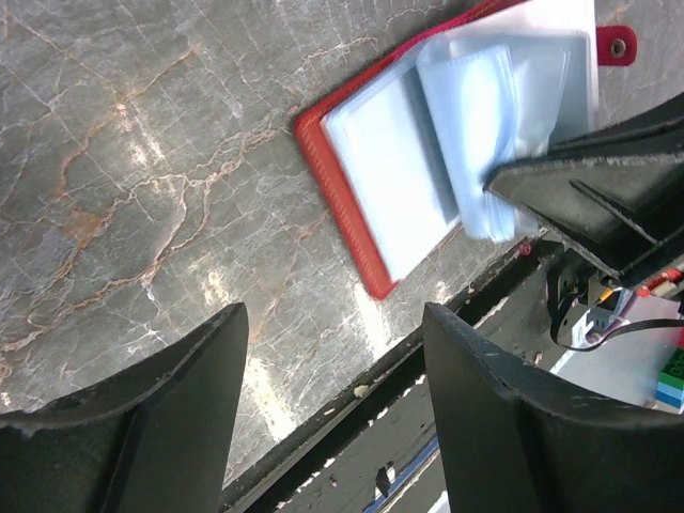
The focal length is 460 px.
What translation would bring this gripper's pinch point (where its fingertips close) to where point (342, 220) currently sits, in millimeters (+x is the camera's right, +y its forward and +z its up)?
(3, 60, 35)

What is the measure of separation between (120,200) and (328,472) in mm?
183

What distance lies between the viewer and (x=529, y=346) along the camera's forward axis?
0.364 metres

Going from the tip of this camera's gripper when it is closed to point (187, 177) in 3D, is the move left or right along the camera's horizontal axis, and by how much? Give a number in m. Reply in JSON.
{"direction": "left", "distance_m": 0.052}

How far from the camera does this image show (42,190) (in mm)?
137

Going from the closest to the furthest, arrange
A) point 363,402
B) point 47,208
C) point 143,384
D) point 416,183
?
point 143,384, point 47,208, point 416,183, point 363,402

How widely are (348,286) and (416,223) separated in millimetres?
47

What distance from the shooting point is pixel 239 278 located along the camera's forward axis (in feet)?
0.615

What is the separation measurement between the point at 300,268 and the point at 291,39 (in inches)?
3.66

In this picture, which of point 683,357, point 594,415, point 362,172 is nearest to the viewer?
point 594,415

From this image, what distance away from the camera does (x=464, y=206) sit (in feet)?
0.751

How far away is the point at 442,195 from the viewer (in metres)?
0.239

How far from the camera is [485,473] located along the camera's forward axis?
0.286 feet

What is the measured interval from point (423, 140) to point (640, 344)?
0.507 metres

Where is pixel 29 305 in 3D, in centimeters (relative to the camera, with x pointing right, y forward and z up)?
(-9.7, 14.2, -1.5)

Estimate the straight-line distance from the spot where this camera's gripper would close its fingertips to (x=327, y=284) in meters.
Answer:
0.069

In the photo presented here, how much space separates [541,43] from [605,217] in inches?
3.32

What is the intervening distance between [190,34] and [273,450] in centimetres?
18.5

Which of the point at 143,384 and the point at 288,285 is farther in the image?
the point at 288,285

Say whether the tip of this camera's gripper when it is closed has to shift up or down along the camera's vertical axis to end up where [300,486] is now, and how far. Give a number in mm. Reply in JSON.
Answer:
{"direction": "down", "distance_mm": 102}

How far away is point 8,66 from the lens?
0.408ft

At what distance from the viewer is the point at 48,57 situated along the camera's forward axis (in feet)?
0.425

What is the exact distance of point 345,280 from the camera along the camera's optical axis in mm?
225

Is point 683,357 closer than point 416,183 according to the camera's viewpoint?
No

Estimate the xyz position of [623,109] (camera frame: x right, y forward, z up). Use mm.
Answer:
(230, 376, 120)

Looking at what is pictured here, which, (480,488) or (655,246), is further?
(655,246)

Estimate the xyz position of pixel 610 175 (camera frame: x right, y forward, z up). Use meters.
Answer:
(0.116, 0.199, 0.035)
